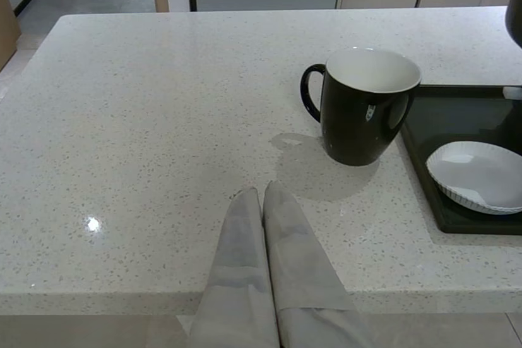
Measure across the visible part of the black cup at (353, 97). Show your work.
Real span ~ 11.8 cm
Edge pixels: (330, 157), (373, 48)
Span in pixels = sqrt((373 - 330)**2 + (157 - 48)**2) = 117 px
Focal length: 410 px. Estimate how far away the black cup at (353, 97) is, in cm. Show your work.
Depth = focal length * real span / span in pixels = 410 * 11.8 / 117 = 41.4 cm
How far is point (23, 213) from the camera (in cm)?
41.7
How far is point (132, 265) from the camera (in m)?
0.367
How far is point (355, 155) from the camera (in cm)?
43.2
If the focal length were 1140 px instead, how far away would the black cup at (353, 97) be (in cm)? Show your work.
Depth = focal length * real span / span in pixels = 1140 * 11.8 / 117 = 115.0 cm
